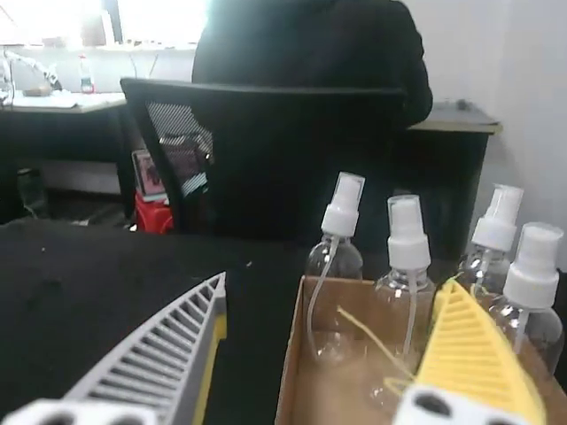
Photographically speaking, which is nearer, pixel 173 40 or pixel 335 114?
pixel 335 114

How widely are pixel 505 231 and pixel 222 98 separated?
44.7cm

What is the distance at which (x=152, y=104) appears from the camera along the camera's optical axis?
2.232 feet

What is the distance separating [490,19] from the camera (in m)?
1.41

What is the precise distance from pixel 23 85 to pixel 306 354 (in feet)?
7.52

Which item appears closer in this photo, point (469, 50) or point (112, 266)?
point (112, 266)

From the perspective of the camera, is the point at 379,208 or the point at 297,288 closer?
the point at 297,288

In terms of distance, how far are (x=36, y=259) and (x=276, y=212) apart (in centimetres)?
35.9

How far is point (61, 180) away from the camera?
2.33 meters

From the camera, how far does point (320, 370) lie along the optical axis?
31.4 cm

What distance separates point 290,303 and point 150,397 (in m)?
0.33

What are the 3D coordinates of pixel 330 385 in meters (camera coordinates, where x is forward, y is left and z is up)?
(0.300, -0.043, -0.132)

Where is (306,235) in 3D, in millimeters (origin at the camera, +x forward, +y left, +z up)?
(690, -57, -48)

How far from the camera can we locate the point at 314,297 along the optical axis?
0.30m

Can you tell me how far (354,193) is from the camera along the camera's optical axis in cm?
27.4

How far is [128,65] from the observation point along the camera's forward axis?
2.24 meters

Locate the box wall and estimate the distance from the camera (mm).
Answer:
(292, 381), 285 mm

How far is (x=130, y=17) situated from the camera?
2.29 metres
